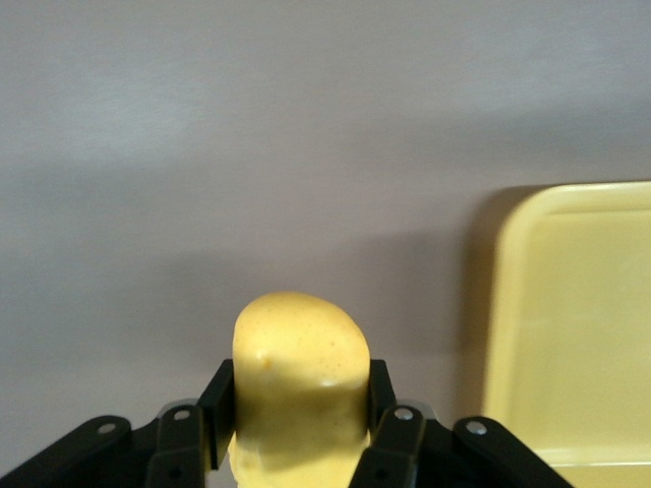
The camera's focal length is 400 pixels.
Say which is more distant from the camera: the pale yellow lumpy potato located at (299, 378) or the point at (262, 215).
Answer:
The point at (262, 215).
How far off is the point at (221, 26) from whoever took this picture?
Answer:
About 0.230 m.
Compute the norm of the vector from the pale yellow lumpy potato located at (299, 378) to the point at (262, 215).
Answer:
About 0.153 m.
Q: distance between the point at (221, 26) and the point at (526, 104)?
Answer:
About 0.187 m.
